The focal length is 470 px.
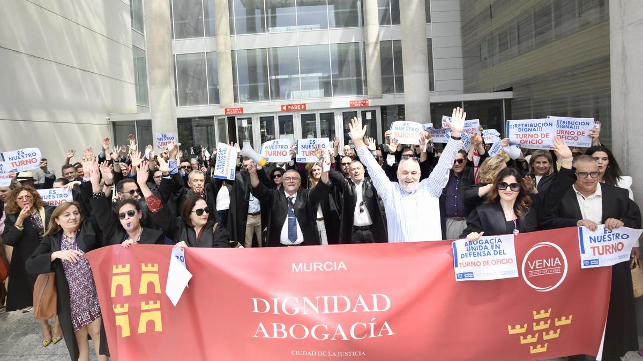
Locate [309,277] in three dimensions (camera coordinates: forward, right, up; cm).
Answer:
(412, -10, -85)

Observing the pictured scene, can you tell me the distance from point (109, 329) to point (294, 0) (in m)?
22.1

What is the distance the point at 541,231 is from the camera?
4211mm

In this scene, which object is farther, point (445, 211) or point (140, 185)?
point (445, 211)

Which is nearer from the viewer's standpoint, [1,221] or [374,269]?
[374,269]

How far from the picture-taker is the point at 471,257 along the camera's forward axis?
406 cm

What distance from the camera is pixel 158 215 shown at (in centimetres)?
502

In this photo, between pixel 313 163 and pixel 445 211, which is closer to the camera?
pixel 445 211

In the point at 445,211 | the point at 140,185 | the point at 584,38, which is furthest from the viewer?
the point at 584,38

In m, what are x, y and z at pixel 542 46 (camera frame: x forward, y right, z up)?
(17.86, 8.44, 5.14)

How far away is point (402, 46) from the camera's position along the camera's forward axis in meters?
18.4

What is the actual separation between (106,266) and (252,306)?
1540mm

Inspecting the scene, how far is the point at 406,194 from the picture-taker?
4547mm

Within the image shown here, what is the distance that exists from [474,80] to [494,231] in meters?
21.3

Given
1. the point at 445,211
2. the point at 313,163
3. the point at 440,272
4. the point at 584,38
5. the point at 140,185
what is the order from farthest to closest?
the point at 584,38, the point at 313,163, the point at 445,211, the point at 140,185, the point at 440,272

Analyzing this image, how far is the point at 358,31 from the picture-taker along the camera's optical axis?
23.8 m

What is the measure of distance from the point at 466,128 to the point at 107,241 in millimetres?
6755

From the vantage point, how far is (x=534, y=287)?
4.14 meters

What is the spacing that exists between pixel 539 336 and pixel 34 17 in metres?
17.0

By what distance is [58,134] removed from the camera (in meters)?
16.4

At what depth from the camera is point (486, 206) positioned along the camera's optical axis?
4371 millimetres

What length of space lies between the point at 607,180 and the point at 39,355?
682cm

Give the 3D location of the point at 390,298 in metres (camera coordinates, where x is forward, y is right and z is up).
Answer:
(4.02, 0.59, -1.02)
